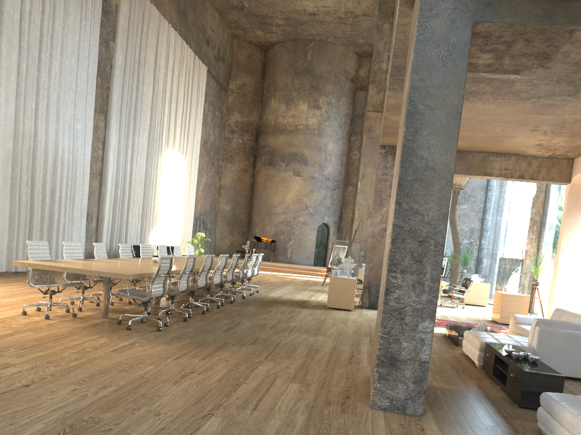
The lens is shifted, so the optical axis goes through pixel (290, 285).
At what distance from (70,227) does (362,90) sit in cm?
1858

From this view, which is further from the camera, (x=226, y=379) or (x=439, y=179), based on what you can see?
(x=226, y=379)

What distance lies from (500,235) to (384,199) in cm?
1783

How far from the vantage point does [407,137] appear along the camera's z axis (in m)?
4.13

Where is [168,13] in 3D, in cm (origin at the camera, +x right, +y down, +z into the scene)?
(-439, -976, 1789)

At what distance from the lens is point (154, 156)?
17761mm

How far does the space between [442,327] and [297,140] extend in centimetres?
1754

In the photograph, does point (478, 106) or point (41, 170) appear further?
point (41, 170)

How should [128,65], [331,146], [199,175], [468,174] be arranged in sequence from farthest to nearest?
[331,146] → [199,175] → [128,65] → [468,174]

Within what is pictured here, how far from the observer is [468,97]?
7.64 meters

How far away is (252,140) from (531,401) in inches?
959

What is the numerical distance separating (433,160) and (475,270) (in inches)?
574

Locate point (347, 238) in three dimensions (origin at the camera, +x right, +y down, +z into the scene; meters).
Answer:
(3.10, -2.54, 27.11)

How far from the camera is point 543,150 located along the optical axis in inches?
415

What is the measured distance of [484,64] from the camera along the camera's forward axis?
4.83m

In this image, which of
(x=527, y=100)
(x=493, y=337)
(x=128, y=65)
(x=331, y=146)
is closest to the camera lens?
(x=493, y=337)

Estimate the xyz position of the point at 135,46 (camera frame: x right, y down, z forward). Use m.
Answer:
(-4.83, -7.43, 15.53)

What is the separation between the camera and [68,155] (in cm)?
1277

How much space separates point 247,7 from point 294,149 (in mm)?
6648

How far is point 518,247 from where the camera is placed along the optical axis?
3046 centimetres

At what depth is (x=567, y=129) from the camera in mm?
8781

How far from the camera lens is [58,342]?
5507 mm

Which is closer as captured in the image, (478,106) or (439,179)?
(439,179)
